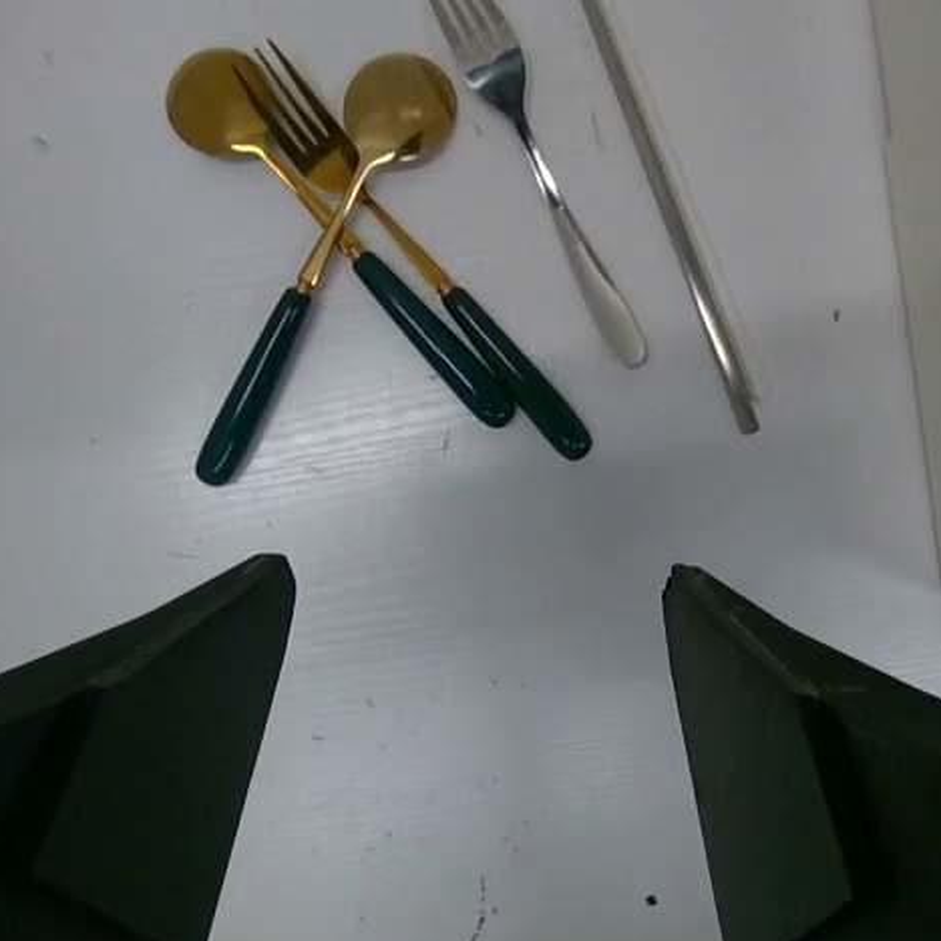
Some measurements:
If this photo were flipped left-to-right, on which side would the silver utensil near 712,316 appear, right or left?
A: left
B: right
A

In 'from the camera, the silver utensil near 712,316 is on the ___ of the silver fork near 479,35', which option is incorrect, left or right?
A: left
B: right
A

